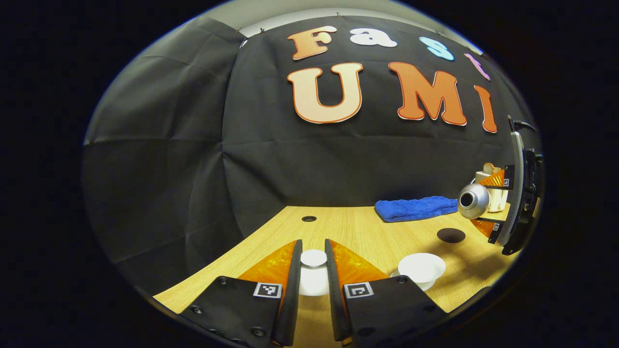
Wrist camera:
Between the point at (289,95) and the point at (350,223), which is nearer the lens?
In the depth comparison of the point at (350,223) and the point at (289,95), the closer one is the point at (350,223).
Between the point at (289,95) and the point at (343,235), how far is it?
The point at (343,235) and the point at (289,95) are 657 millimetres apart.
Give me the difference in range between the point at (257,86) and the point at (374,219), the first being farther.
The difference in camera distance, the point at (257,86) minus the point at (374,219), is 84 millimetres.
Could you estimate how much farther the point at (352,103) is from the camera than the point at (343,235)?
How much farther the point at (352,103) is than the point at (343,235) from the camera: 120 millimetres.
Checking: how far is the point at (386,88) from my camera right now?
From the viewpoint of this photo, the point at (386,88) is 482 millimetres away.
Distance from the point at (350,223) to the point at (374,219)?
Straight-line distance, the point at (374,219) to the point at (350,223): 94 millimetres.
I want to know how far the point at (386,88) is from the point at (257,86).
The point at (386,88) and the point at (257,86) sit about 586 millimetres from each other.
